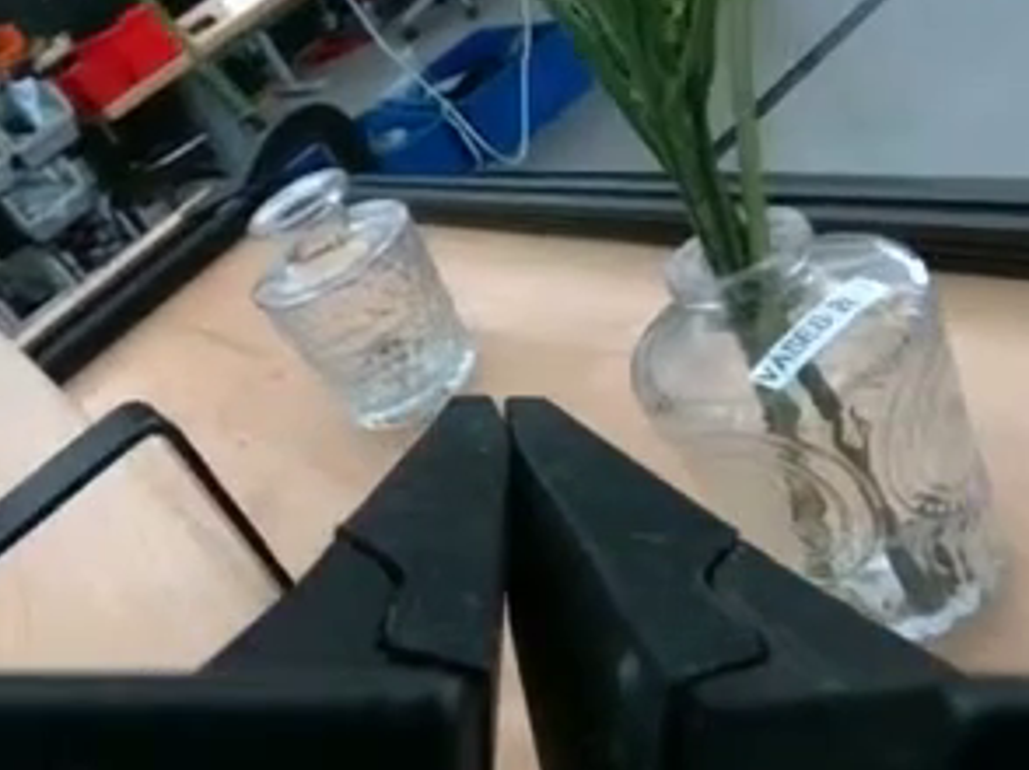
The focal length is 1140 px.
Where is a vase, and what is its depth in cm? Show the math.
Position in the image: (792, 358)
Opposite edges: (690, 470), (960, 395)
Span in the image = √((960 - 690)² + (470 - 395)²) = 280 px
True span ≈ 6.1 cm
Depth = focal length × true span / span in the image = 1140 × 6.1 / 280 = 24.8 cm
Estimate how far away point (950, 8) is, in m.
2.52
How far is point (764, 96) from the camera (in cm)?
265.6
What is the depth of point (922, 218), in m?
0.37
